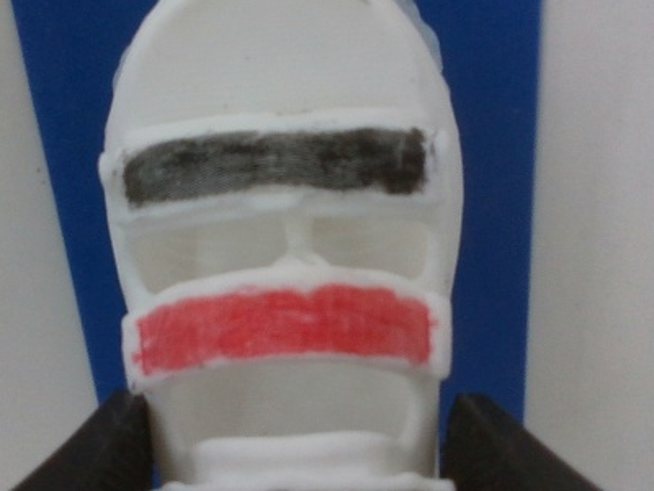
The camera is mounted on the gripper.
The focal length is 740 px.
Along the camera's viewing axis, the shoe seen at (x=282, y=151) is 9.4 centimetres out.
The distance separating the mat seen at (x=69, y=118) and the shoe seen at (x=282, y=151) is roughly 6.6 centimetres.
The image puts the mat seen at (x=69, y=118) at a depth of 14.0 centimetres.
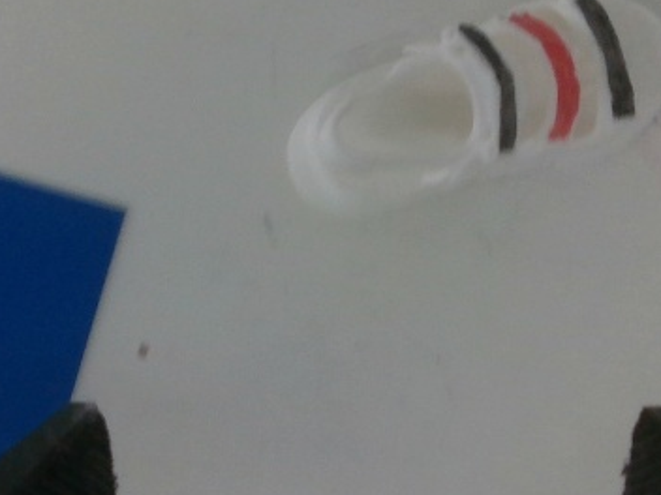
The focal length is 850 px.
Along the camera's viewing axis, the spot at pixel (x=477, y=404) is 28.9 centimetres out.
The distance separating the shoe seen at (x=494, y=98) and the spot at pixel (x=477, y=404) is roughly 10.7 centimetres.
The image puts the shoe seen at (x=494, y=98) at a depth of 24.0 centimetres.
